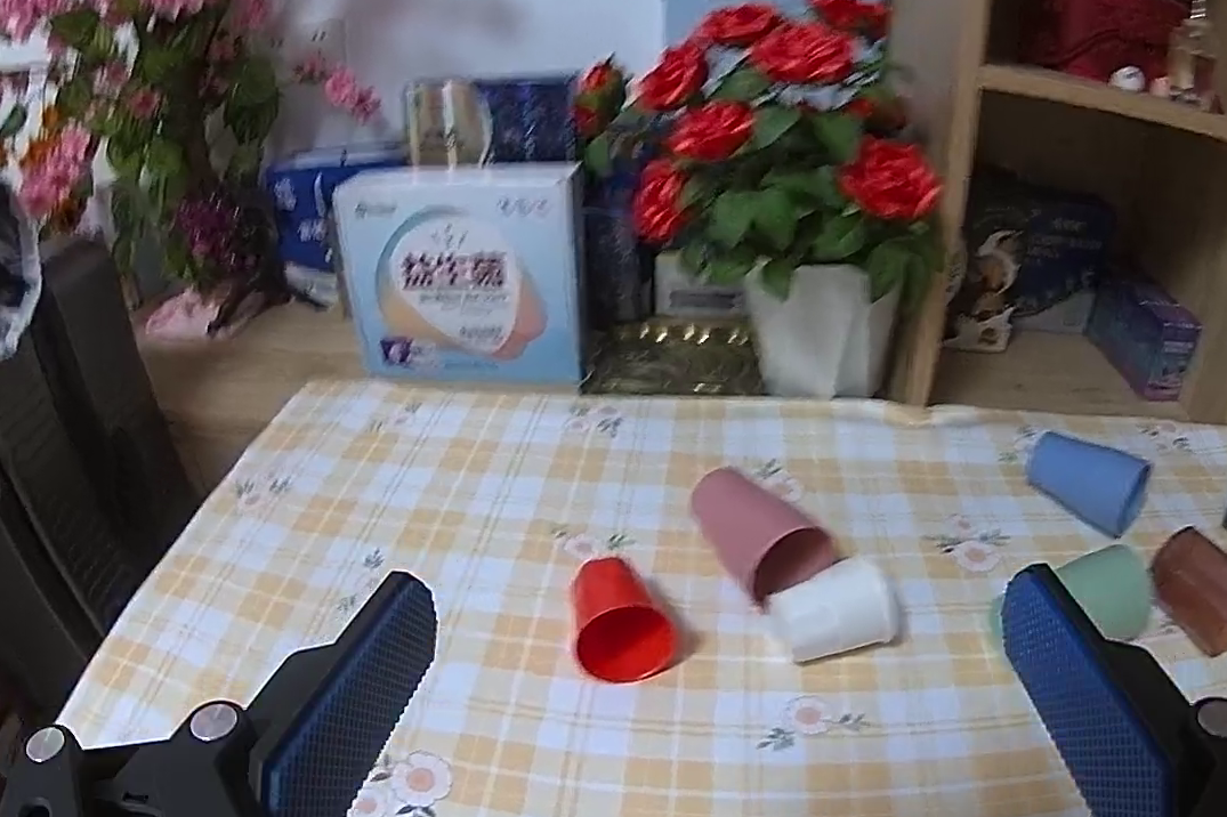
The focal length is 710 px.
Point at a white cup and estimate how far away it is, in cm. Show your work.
Pixel: (842, 609)
Edges: (770, 626), (894, 594)
Size in pixels = sqrt((894 - 770)^2 + (626 - 594)^2) = 128 px
Real size ≈ 8.0 cm
Depth = focal length * real size / size in pixels = 710 * 8.0 / 128 = 44.4 cm
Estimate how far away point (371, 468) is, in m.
0.591
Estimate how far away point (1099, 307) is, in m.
0.910
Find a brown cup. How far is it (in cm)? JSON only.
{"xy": [1210, 593], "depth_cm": 40.8}
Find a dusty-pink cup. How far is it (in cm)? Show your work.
Pixel: (766, 542)
Edges: (721, 564), (788, 503)
Size in pixels = sqrt((788 - 721)^2 + (564 - 503)^2) = 91 px
Real size ≈ 6.2 cm
Depth = focal length * real size / size in pixels = 710 * 6.2 / 91 = 48.4 cm
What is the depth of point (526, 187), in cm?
67.9
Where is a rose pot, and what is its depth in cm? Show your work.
Pixel: (823, 341)
Edges: (755, 332), (893, 332)
Size in pixels = 893 - 755 = 138 px
Real size ≈ 13.7 cm
Depth = focal length * real size / size in pixels = 710 * 13.7 / 138 = 70.5 cm
